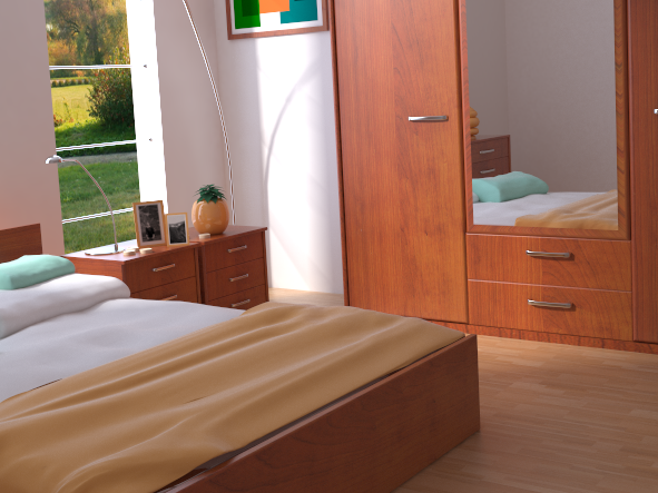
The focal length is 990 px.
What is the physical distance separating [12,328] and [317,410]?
1.33 metres

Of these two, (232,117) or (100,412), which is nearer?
(100,412)

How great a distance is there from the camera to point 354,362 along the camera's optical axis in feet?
8.72

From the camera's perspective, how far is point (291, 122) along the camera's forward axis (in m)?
5.07

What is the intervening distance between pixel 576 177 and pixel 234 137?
2.13 meters

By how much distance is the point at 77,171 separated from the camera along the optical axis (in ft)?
21.8

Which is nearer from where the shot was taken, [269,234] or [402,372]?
[402,372]

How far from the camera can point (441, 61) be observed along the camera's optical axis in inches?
158

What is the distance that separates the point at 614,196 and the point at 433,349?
1261mm

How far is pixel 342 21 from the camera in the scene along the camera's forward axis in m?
4.25

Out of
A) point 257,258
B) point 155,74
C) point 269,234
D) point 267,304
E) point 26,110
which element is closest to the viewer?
point 267,304

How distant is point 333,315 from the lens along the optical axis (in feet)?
10.3

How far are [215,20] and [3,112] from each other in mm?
1472

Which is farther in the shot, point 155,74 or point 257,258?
point 155,74

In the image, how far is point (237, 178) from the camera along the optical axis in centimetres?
533

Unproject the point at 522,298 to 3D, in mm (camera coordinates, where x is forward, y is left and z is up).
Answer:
(3997, -779, -209)

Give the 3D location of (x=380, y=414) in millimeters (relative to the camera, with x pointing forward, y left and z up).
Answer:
(2539, -130, -427)

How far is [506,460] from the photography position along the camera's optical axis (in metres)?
2.78

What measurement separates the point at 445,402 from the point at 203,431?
91 centimetres

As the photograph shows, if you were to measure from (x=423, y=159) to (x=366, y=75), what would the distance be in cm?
45

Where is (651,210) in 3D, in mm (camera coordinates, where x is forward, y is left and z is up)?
(3636, -1185, 132)

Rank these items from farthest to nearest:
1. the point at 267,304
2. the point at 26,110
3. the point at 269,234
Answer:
the point at 269,234 > the point at 26,110 > the point at 267,304

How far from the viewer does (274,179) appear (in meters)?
5.19
